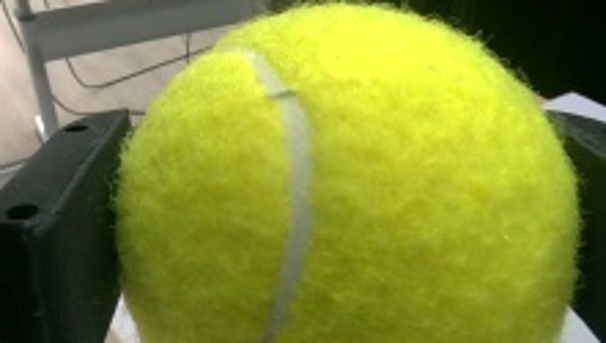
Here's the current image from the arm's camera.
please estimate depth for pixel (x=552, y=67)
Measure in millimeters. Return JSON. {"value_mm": 1530}
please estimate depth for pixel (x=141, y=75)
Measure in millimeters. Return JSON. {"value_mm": 2309}
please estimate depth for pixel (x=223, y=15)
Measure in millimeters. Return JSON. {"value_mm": 2042}
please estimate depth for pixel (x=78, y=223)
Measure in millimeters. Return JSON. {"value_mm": 80}
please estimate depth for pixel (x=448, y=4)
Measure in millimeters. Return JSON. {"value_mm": 1691}
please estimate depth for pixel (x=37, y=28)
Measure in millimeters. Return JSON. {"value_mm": 1680}
